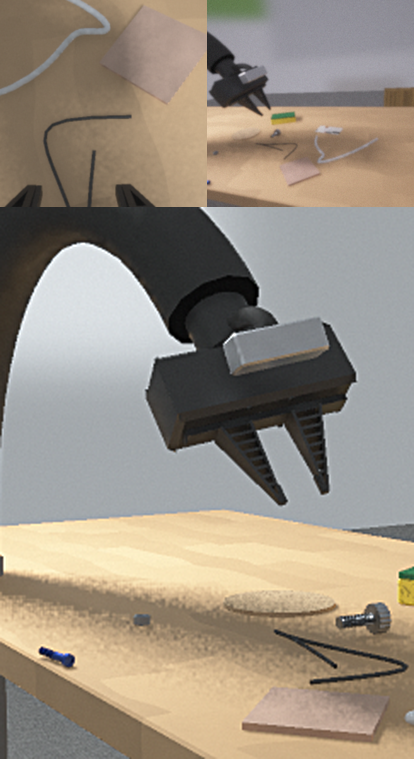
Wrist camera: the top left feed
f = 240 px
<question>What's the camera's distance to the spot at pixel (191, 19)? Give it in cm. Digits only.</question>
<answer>23.7</answer>
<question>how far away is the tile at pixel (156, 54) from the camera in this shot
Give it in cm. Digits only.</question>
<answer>22.4</answer>
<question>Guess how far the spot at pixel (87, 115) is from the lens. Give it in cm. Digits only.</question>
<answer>21.6</answer>
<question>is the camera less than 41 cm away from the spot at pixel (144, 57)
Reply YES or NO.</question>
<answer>YES</answer>
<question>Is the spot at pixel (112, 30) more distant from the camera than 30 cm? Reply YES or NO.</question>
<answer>NO</answer>
